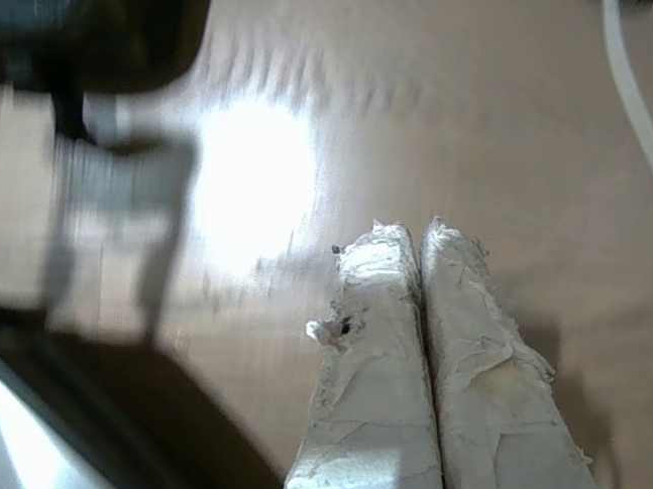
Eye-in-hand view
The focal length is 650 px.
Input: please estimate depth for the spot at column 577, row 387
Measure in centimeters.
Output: The camera is 60.4 cm from the spot at column 577, row 387.
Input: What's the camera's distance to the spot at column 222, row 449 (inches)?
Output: It's roughly 24.5 in from the lens.
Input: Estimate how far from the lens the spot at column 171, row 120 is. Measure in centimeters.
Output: 62.7 cm or so.
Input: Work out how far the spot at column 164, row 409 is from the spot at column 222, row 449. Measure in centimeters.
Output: My estimate is 6.7 cm.
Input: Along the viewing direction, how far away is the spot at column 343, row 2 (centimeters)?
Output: Around 61.9 cm.
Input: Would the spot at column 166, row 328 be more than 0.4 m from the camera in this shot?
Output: yes
